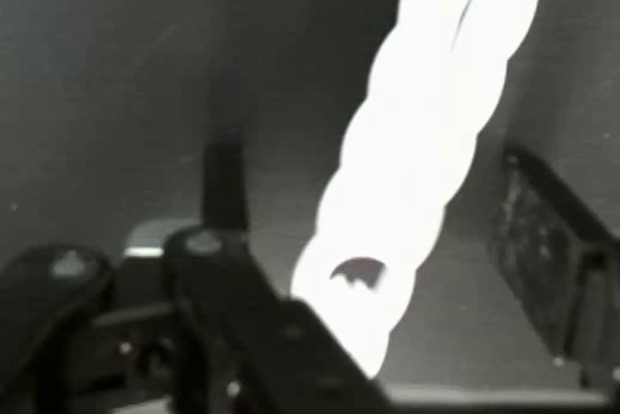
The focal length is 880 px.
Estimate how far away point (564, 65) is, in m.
0.17
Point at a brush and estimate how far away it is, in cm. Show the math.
Location: (413, 138)
Edges: (365, 95), (476, 143)
Apparent size = sqrt((476 - 365)**2 + (143 - 95)**2) = 121 px
Real size ~ 2.3 cm
Distance from the camera = focal length * real size / apparent size = 880 * 2.3 / 121 = 16.7 cm
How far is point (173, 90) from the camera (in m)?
0.17
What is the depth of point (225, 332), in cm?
9.8
